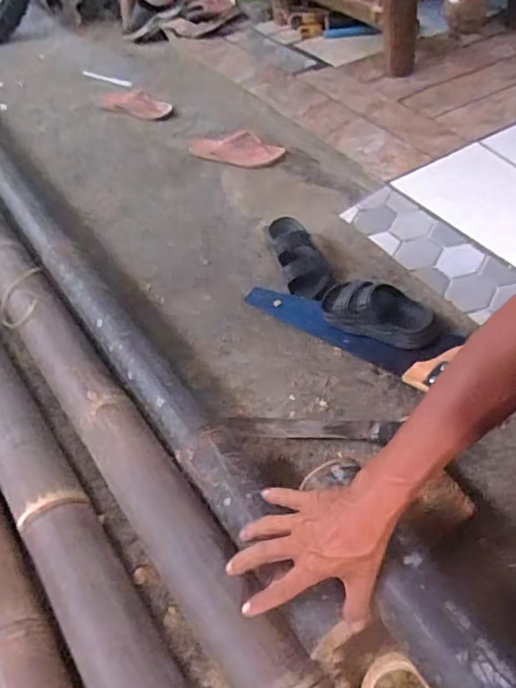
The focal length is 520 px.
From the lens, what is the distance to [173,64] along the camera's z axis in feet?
5.638

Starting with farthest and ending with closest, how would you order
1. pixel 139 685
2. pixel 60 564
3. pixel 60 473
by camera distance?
pixel 60 473 > pixel 60 564 > pixel 139 685

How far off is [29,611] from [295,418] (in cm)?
38.5

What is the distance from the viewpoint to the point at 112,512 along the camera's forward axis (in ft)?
2.338

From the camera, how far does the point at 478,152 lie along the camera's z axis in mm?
1030

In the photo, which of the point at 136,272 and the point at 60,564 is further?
the point at 136,272

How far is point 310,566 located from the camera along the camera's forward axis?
459 mm

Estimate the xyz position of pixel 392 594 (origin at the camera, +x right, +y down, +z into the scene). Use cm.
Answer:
(13.0, 24.1, 45.0)

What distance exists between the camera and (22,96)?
5.486 ft

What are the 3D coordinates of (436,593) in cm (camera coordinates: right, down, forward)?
(16.8, 23.4, 43.0)

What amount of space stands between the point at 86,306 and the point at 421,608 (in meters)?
0.683

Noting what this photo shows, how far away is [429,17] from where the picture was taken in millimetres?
1512

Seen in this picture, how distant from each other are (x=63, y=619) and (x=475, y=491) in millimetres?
492

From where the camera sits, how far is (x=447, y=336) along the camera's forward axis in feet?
2.452

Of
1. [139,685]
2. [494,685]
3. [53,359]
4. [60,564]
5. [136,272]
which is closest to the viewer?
[494,685]

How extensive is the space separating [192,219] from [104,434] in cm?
60.2

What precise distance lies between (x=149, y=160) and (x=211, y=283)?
0.435m

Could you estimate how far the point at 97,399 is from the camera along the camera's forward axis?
2.442 ft

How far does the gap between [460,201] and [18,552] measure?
0.870 metres

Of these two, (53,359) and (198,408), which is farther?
(53,359)

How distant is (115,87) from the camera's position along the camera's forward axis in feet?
5.417

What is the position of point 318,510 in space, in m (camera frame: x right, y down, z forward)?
(0.064, 0.165, 0.480)

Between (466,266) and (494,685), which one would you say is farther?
(466,266)
